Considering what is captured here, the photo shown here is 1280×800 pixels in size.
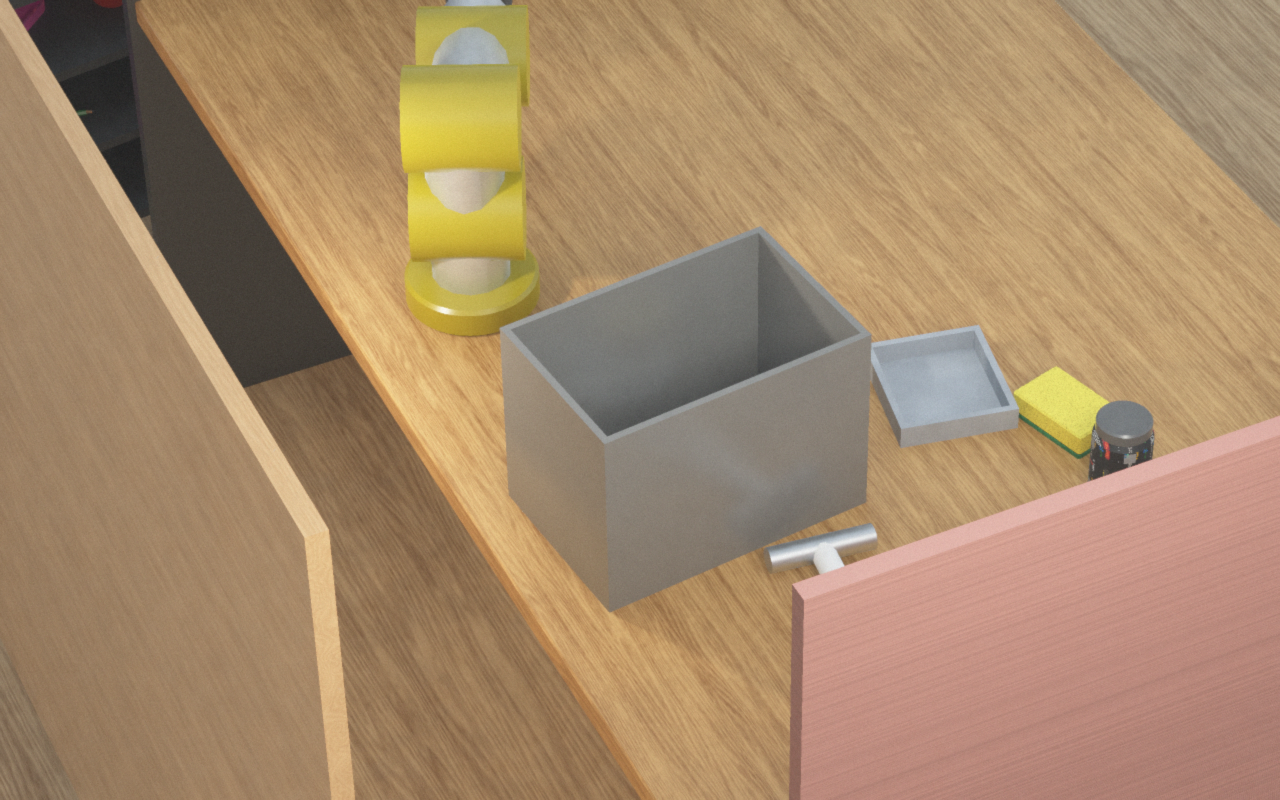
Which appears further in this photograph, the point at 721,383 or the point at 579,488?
the point at 721,383

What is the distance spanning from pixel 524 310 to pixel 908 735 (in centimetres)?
104.3

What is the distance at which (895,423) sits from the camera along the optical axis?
12.355 ft

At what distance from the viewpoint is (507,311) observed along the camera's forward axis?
3896 millimetres

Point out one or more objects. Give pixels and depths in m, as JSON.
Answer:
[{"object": "sponge", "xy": [1060, 410], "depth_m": 3.756}]

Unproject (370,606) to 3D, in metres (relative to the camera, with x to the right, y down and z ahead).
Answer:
(-0.330, 0.253, 4.515)

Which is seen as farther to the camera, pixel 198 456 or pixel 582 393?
pixel 582 393

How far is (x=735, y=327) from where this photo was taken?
12.281 ft

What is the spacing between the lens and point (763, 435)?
11.673 ft

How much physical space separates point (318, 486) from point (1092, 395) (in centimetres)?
126.5

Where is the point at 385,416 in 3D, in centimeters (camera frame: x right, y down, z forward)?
(-33.0, 2.1, 478.2)

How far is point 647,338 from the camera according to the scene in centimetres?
368.3

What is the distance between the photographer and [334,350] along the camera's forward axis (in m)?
4.859

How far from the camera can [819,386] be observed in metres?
3.560

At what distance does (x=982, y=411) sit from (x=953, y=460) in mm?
61

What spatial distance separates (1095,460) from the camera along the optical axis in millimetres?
3632

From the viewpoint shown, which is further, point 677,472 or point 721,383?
point 721,383

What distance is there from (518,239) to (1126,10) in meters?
1.859
